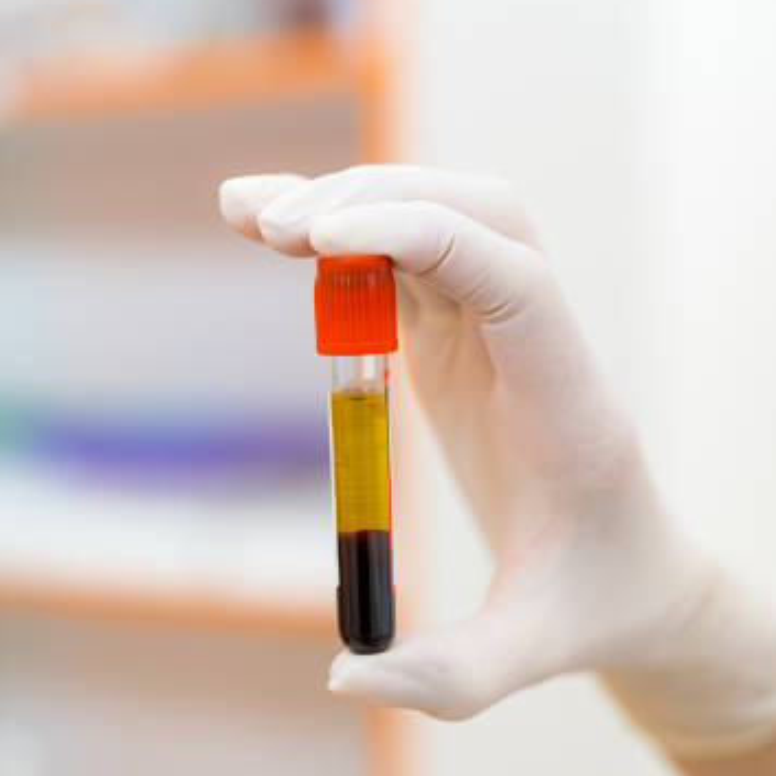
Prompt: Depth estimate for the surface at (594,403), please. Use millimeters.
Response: 425 mm

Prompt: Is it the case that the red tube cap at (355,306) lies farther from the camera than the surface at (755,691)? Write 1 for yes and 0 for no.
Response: 0

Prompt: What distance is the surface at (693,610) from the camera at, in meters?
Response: 0.460 m

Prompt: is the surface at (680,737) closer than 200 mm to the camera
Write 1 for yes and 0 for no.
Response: 0

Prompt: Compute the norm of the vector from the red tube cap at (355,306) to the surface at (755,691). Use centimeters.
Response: 16.7 cm

